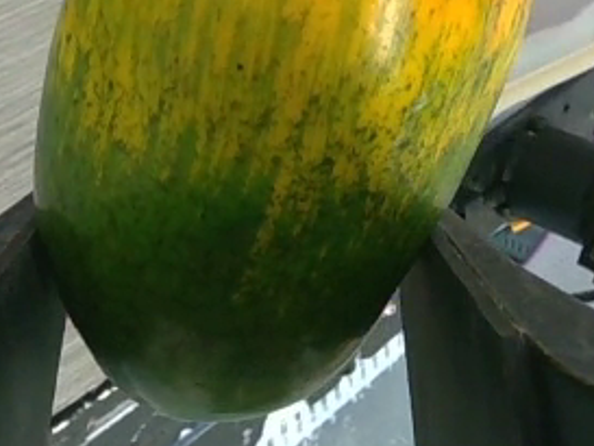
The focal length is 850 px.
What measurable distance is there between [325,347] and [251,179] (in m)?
0.033

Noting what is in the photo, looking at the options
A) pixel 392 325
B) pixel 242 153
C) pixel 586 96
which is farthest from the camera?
pixel 586 96

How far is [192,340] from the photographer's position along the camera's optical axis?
109mm

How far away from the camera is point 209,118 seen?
0.294 feet

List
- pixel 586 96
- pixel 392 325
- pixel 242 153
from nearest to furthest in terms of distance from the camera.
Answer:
pixel 242 153 < pixel 392 325 < pixel 586 96

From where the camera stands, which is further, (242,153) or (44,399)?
(44,399)

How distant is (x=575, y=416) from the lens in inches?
2.75

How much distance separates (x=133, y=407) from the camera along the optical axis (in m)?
0.412

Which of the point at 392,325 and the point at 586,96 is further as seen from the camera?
the point at 586,96

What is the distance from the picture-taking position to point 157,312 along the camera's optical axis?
0.351 feet

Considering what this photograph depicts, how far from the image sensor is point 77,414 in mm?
389

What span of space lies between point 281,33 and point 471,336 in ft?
0.130

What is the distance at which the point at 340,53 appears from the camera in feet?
0.278

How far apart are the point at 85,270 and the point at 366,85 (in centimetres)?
4.6

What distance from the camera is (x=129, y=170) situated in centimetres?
9.6

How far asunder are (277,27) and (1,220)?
0.204 feet

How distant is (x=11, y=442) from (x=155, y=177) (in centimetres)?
4.1

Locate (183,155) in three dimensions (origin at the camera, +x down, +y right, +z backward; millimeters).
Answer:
(-7, -12, -92)

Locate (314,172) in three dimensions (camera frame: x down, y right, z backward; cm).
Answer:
(-0.6, 0.2, -9.3)

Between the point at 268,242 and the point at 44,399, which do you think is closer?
the point at 268,242

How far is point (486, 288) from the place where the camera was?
0.102 metres

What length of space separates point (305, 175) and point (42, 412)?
0.061 metres

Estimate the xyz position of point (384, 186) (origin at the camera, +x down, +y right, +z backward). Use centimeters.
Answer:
(-0.4, 1.0, -9.7)
